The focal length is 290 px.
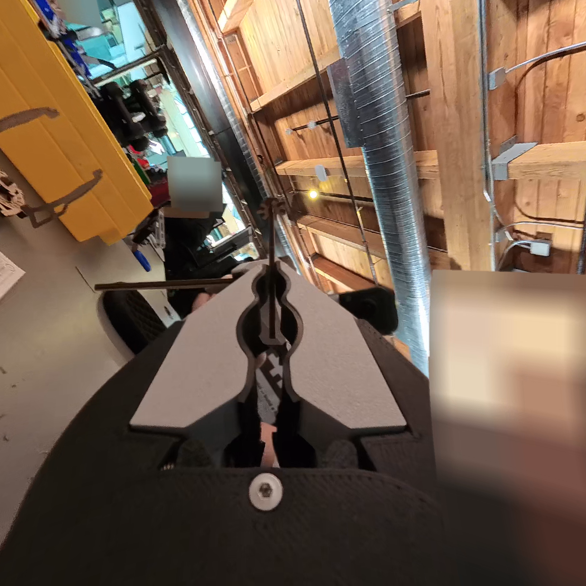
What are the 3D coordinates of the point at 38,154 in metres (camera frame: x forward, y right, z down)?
(0.298, -0.281, -0.153)

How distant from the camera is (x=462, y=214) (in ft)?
8.519

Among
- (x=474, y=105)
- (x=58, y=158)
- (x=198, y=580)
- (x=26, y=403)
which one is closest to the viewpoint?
(x=198, y=580)

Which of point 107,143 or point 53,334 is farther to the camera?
point 107,143

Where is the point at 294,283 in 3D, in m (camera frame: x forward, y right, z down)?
(0.114, 0.000, -0.004)

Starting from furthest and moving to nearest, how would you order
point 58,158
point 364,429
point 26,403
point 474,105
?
1. point 474,105
2. point 58,158
3. point 26,403
4. point 364,429

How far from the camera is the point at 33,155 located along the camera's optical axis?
0.297 metres

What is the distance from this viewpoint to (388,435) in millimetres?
65

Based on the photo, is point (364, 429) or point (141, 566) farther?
point (364, 429)

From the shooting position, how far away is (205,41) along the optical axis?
15.345 feet

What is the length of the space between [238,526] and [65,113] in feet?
1.349

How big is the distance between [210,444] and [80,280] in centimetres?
31.3

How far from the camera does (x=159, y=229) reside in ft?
4.310

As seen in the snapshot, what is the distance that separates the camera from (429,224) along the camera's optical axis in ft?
12.360

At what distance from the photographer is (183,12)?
447.7 centimetres

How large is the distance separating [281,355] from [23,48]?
38.4cm

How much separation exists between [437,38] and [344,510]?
108.87 inches

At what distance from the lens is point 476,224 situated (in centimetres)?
261.9

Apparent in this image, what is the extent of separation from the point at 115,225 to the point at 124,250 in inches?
9.40

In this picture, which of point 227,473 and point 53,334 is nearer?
point 227,473

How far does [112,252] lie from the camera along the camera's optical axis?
47.2cm

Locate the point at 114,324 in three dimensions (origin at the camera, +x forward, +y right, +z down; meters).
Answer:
(0.309, -0.201, 0.035)

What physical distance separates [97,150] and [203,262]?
75.92 inches
